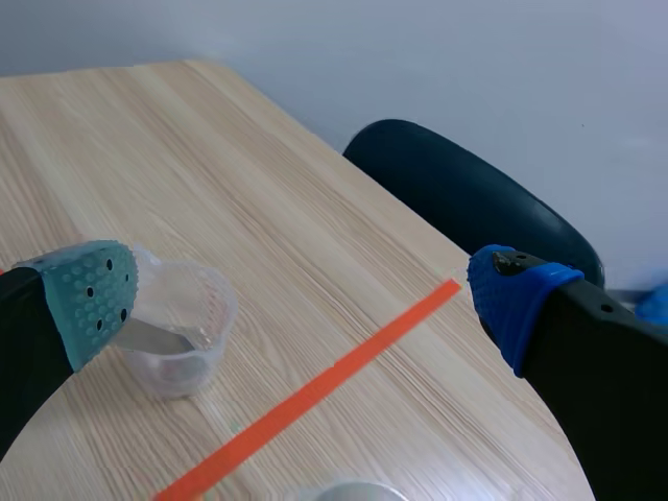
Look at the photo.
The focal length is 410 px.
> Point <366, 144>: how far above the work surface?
1.0 in
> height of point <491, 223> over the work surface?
1.1 in
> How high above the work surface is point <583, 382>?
11.6 in
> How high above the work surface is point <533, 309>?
11.5 in
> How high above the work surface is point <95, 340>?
10.2 in
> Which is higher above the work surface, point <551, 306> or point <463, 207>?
point <551, 306>
